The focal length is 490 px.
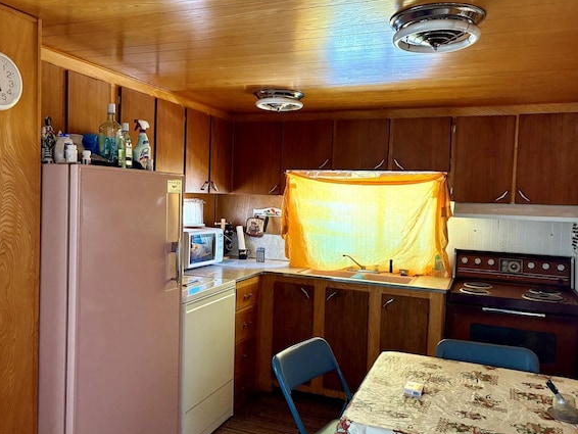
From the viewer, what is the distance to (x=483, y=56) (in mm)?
2263

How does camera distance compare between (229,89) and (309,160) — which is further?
(309,160)

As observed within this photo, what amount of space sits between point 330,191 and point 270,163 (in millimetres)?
530

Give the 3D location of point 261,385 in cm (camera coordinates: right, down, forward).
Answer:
(-20, 125, 360)

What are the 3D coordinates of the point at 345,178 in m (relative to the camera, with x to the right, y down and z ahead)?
(0.45, -0.31, 3.83)

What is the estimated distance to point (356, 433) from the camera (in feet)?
4.98

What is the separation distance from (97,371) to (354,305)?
1806 mm

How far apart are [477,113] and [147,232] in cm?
235

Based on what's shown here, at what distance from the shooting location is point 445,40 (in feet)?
5.93

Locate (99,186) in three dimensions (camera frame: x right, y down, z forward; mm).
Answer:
(-810, -131, 2073)

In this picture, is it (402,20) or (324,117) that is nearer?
(402,20)

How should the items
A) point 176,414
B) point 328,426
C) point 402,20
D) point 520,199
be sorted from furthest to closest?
1. point 520,199
2. point 176,414
3. point 328,426
4. point 402,20

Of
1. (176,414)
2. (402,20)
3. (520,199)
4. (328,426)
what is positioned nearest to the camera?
(402,20)

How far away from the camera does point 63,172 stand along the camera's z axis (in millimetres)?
1984

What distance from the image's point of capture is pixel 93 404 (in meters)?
2.11

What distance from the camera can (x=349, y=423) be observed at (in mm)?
1543

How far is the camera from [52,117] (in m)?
2.35

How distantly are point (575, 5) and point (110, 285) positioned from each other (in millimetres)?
2102

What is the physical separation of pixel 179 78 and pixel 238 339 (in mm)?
1729

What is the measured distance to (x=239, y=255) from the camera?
163 inches

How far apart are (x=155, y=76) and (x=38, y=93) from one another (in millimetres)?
913

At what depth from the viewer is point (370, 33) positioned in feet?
6.49

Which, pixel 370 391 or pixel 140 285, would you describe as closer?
pixel 370 391
